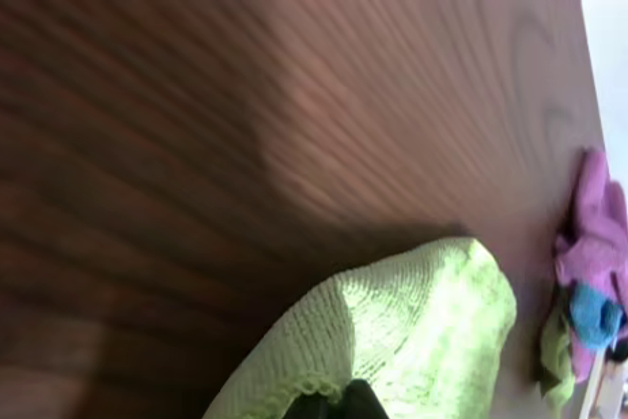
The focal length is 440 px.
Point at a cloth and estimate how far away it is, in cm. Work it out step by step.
Position in the image: (596, 313)
Opposite edges: (581, 340), (603, 295)
Apparent span = sqrt((603 - 581)^2 + (340 - 295)^2) = 50 px
Actual span ≈ 5.5 cm
Distance from the camera = focal length * actual span / apparent span = 440 * 5.5 / 50 = 48.4 cm
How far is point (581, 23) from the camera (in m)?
0.38
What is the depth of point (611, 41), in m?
0.43
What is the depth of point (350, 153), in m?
0.16
